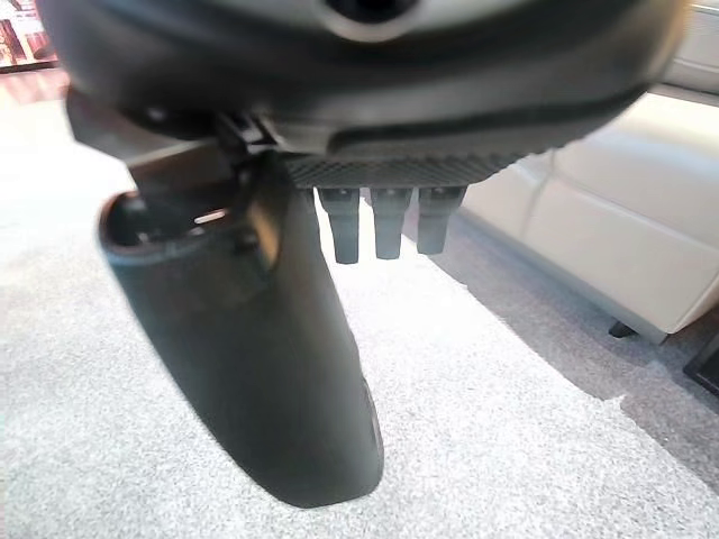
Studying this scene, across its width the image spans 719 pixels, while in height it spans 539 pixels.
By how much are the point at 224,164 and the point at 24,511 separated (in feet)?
1.920

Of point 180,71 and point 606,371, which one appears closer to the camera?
point 180,71

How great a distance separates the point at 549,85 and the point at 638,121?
598 millimetres

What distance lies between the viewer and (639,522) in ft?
1.215

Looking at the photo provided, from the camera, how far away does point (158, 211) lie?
61 millimetres

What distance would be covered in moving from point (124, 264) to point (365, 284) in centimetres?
66.5

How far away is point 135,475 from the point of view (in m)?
0.421

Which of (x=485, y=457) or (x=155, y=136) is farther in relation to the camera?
(x=485, y=457)

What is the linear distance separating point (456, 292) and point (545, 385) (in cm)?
23.7

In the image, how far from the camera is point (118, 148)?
0.060 meters

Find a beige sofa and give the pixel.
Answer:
(607,190)

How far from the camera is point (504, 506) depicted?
386 mm

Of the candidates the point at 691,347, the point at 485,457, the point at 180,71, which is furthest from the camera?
the point at 691,347

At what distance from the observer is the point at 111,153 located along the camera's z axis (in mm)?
61

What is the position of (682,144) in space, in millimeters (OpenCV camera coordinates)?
(421, -177, 444)

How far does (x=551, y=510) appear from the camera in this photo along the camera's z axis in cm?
38.2

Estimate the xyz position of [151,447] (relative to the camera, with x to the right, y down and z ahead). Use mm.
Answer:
(-280, 224, 448)

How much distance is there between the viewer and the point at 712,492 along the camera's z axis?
1.278ft
